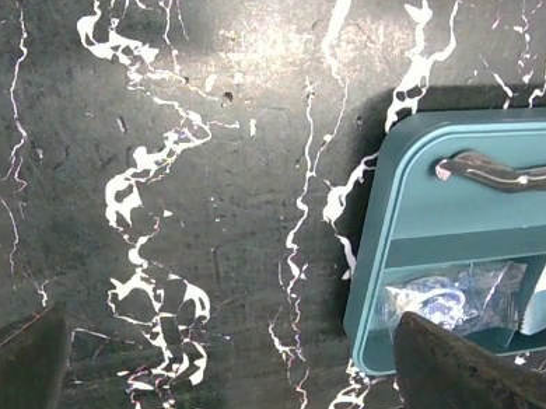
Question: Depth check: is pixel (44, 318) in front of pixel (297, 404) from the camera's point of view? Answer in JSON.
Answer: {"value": true}

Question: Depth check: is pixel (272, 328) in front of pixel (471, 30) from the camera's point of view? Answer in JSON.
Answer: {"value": false}

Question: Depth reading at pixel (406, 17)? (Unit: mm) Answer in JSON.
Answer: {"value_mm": 243}

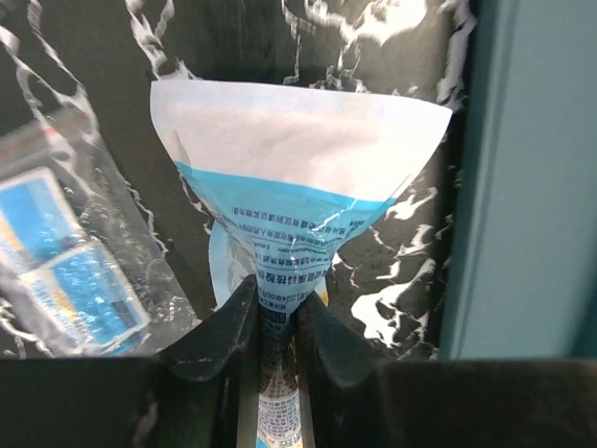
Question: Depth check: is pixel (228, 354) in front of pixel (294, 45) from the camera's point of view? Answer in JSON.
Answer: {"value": true}

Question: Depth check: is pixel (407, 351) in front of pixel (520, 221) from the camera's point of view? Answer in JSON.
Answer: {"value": false}

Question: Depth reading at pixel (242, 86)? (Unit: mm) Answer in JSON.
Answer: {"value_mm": 113}

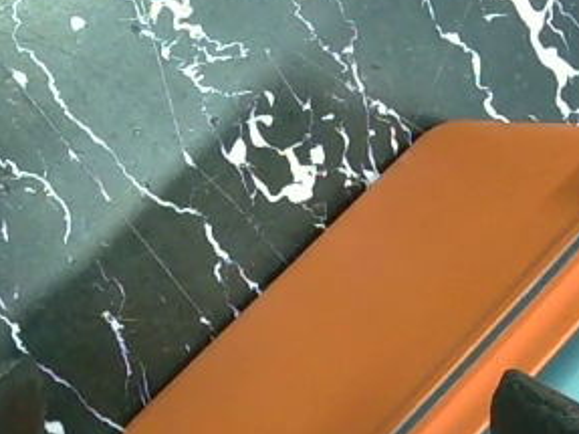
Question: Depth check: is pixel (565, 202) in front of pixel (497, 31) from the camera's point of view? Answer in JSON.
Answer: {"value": true}

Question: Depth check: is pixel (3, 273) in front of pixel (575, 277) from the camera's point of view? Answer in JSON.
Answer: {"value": false}

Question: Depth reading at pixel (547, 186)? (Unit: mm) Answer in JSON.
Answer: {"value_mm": 226}

